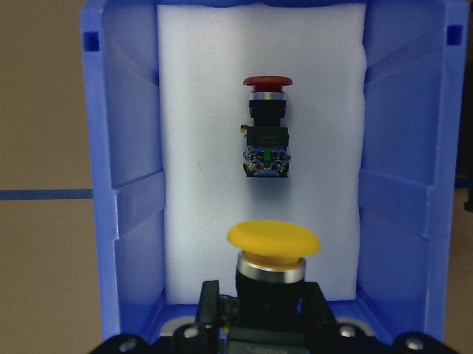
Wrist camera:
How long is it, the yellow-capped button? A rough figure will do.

about 4cm

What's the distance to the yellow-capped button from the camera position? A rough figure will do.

about 14cm

